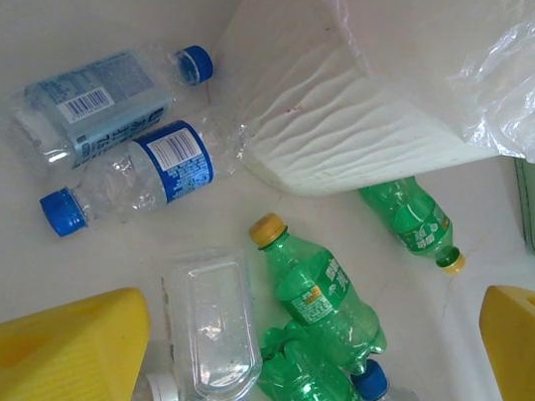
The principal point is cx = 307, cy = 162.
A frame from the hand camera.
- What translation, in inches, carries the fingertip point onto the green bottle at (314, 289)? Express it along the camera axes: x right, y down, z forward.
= (0.2, 2.8, 9.0)
